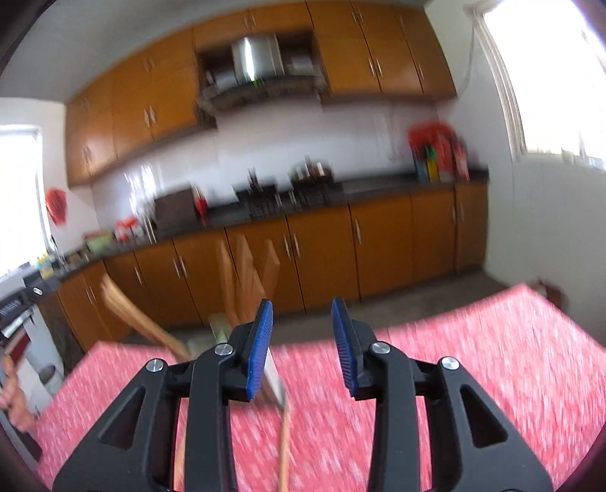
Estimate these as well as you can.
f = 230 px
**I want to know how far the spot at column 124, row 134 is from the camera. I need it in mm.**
The camera sees the spot at column 124, row 134 at a depth of 1312 millimeters.

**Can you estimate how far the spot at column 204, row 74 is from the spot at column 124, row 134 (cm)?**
Straight-line distance, the spot at column 124, row 134 to the spot at column 204, row 74: 81.8 centimeters.

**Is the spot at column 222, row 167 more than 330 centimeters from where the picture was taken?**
No.

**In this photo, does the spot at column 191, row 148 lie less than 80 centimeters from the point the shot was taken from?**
No.

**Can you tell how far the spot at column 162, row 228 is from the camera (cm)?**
The spot at column 162, row 228 has a depth from the camera of 181.3 centimeters.

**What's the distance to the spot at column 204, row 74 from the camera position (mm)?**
The spot at column 204, row 74 appears at a camera distance of 1391 millimeters.

